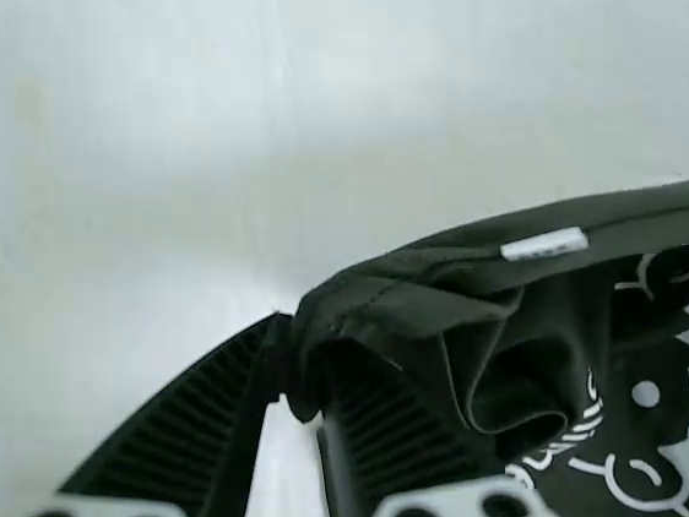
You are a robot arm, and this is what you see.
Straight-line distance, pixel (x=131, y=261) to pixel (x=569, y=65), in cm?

19.7 centimetres

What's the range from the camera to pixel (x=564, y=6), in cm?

22.1 centimetres

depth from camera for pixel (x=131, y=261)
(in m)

0.237 metres

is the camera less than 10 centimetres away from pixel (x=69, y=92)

no

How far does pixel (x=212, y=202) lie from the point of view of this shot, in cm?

23.4 centimetres

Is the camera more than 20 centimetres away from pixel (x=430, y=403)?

no

